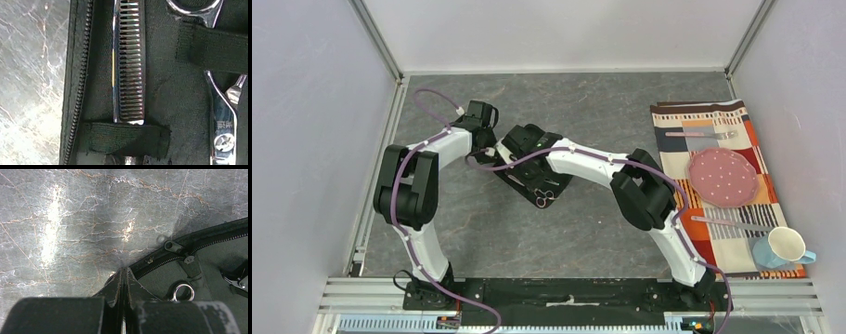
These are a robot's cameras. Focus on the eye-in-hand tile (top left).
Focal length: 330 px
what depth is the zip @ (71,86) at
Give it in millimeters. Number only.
140
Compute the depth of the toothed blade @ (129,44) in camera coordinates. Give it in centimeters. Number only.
12.8
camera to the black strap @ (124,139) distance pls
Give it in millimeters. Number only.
144
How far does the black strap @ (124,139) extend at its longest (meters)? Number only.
0.041
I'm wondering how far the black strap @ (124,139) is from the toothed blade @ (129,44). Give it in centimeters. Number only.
4.2
